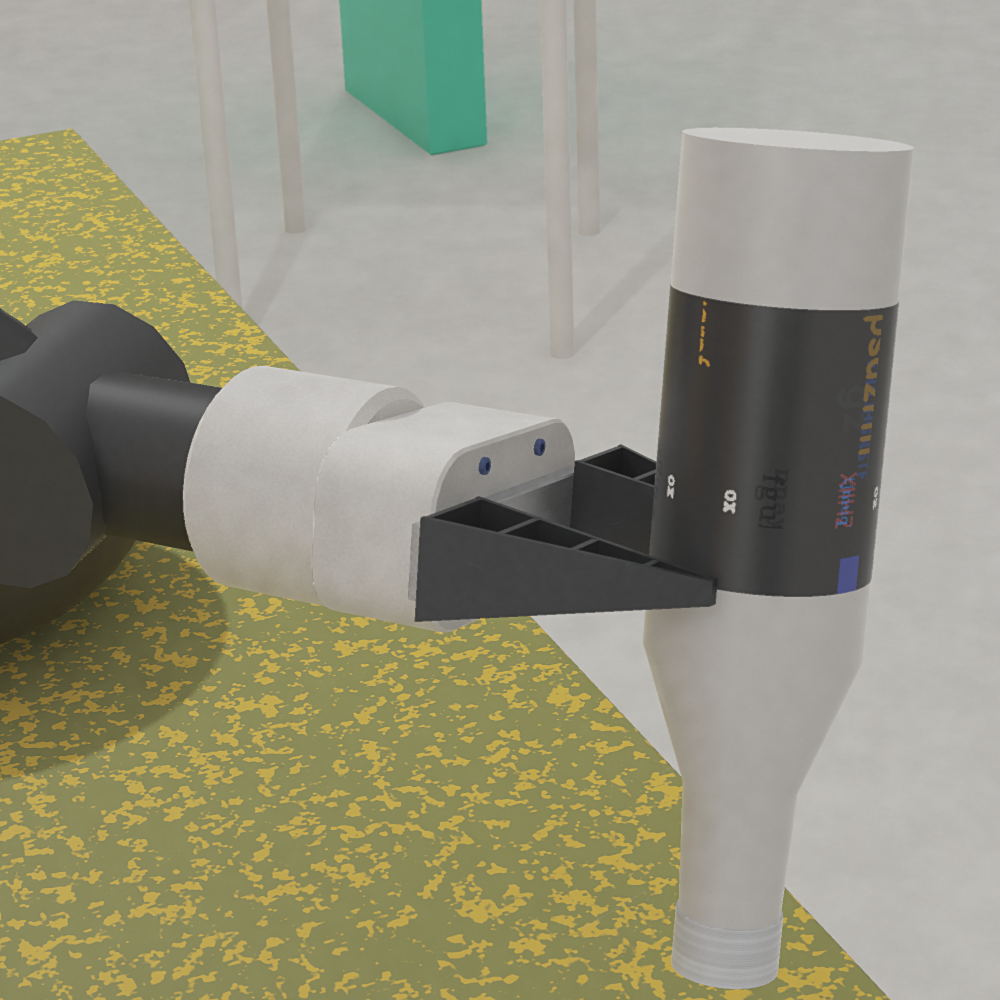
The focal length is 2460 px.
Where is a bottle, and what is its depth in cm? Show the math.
Position in the image: (767, 499)
Edge pixels: (730, 988), (798, 131)
Apparent size = √((798 - 730)² + (988 - 131)²) = 860 px
Actual size ≈ 23.3 cm
Distance = focal length × actual size / apparent size = 2460 × 23.3 / 860 = 66.6 cm
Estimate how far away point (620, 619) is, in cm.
225.8
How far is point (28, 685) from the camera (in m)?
0.95
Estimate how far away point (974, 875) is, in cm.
189.2
